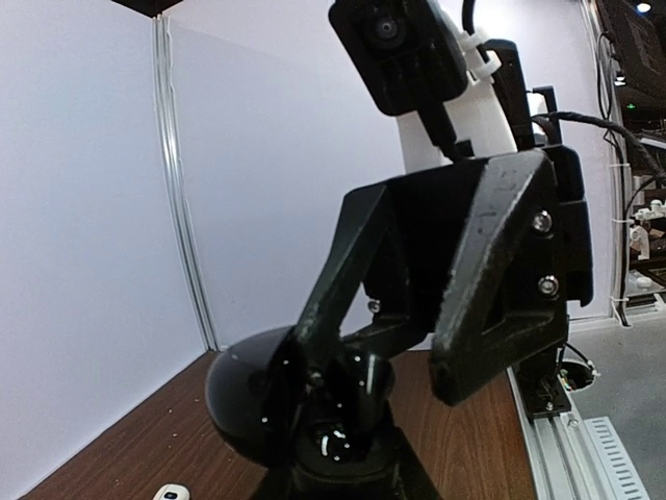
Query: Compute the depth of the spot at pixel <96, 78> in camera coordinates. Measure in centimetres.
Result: Somewhere near 57.7 centimetres.
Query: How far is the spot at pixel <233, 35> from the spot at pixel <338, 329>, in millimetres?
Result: Straight line: 888 millimetres.
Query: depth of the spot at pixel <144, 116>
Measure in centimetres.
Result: The spot at pixel <144, 116> sits about 73.6 centimetres away.
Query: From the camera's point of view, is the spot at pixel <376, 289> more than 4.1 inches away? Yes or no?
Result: yes
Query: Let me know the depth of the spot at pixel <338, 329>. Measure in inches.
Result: I'd say 3.6 inches.
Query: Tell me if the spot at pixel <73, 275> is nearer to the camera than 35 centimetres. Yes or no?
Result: no
